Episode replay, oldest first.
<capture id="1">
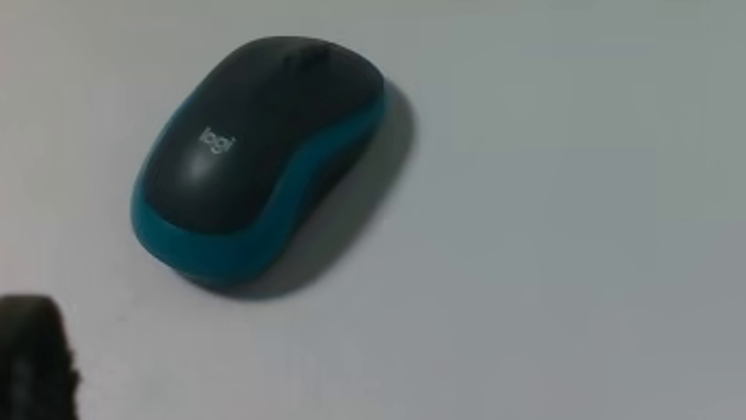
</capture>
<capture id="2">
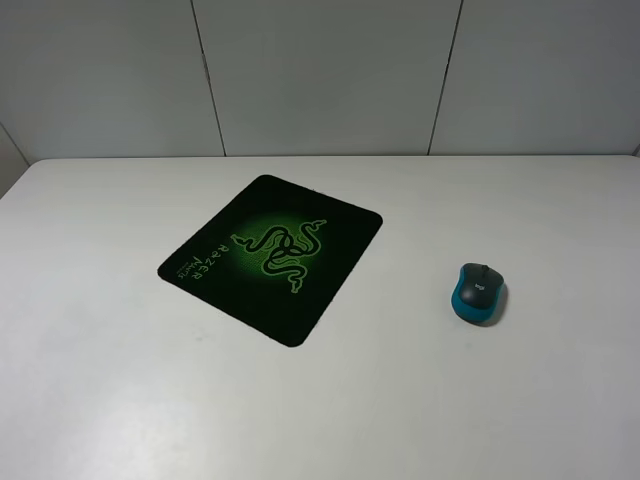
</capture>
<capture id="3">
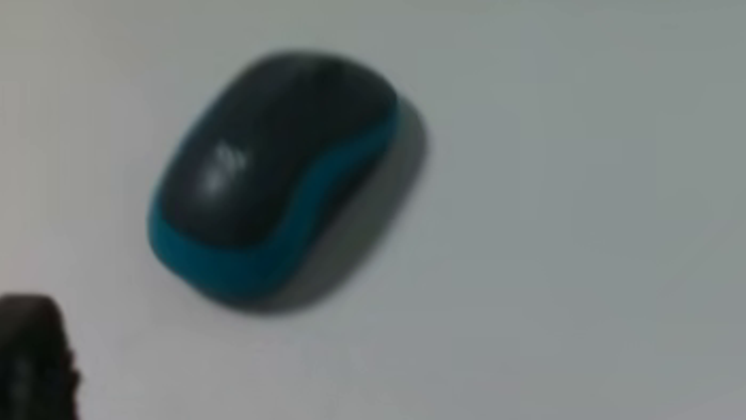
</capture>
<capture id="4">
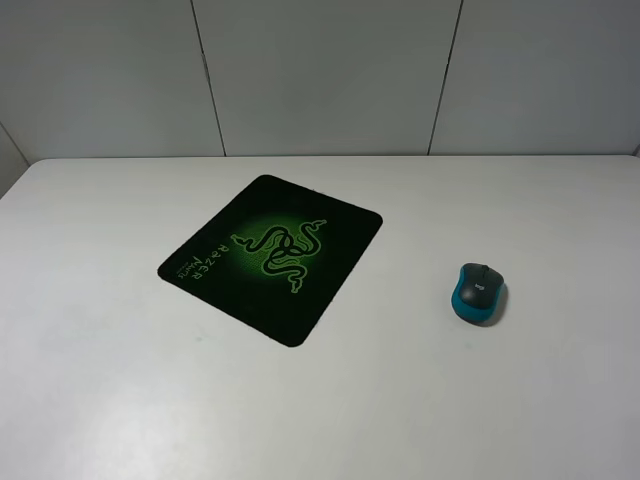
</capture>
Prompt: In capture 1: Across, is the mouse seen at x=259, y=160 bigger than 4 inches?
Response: Nope.

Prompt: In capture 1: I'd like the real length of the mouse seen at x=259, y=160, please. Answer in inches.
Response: 3.7

